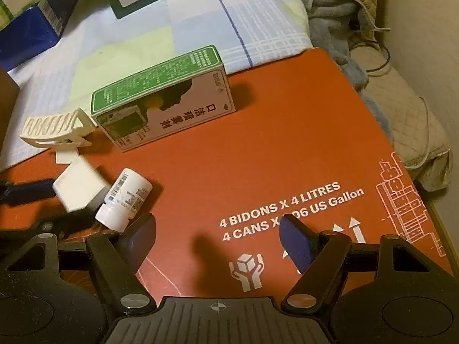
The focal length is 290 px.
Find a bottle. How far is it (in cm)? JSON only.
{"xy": [131, 189], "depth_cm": 20.4}
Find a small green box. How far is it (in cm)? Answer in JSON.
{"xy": [181, 93], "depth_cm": 22.1}
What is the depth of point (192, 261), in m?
0.191
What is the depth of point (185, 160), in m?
0.238
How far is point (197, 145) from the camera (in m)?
0.244
